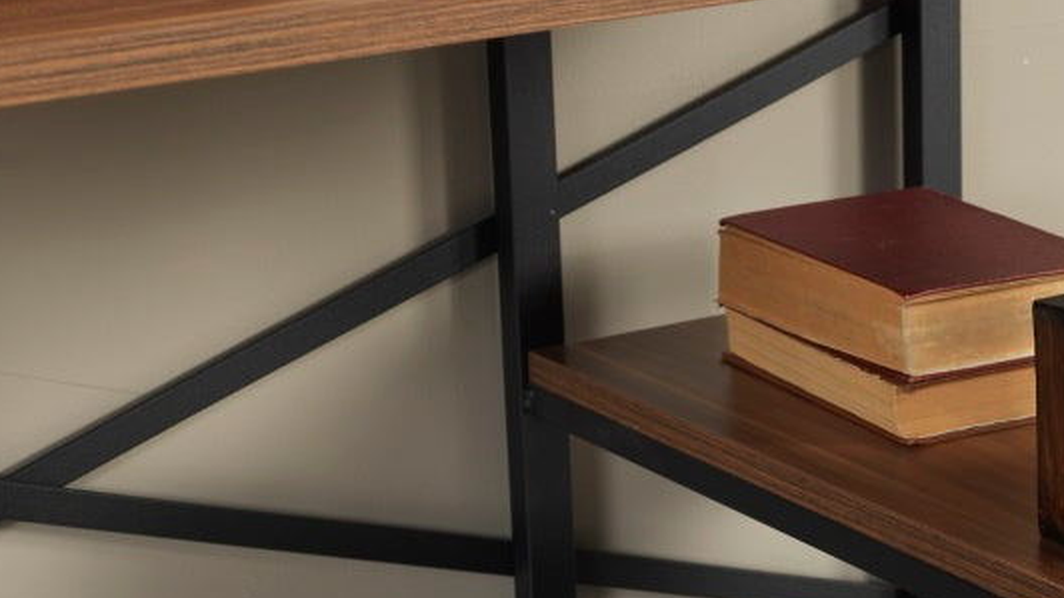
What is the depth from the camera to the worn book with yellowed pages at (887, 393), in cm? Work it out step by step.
Edge pixels: (727, 357), (1035, 410)
Actual span parallel to the image plane ≈ 19.5 cm
Span in pixels = √((1035 - 727)² + (410 - 357)²) = 313 px
Focal length ≈ 2920 px
Distance from the camera = focal length · actual span / span in pixels = 2920 · 19.5 / 313 = 181.9 cm
